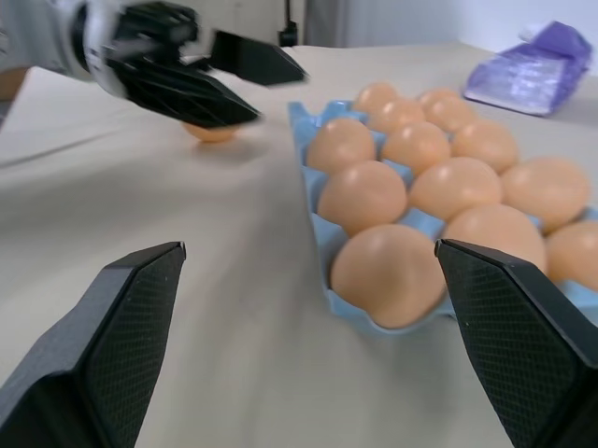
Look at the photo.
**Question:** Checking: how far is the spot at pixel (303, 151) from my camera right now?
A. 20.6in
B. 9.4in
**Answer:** B

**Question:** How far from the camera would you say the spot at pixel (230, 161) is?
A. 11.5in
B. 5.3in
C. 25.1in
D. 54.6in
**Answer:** A

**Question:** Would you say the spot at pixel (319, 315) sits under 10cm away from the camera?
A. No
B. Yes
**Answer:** A

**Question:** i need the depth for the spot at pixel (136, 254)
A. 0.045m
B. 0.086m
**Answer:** B

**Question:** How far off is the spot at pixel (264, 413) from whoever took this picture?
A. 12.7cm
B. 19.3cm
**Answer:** A

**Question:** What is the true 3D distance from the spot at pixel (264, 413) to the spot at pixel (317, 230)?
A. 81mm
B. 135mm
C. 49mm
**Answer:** A

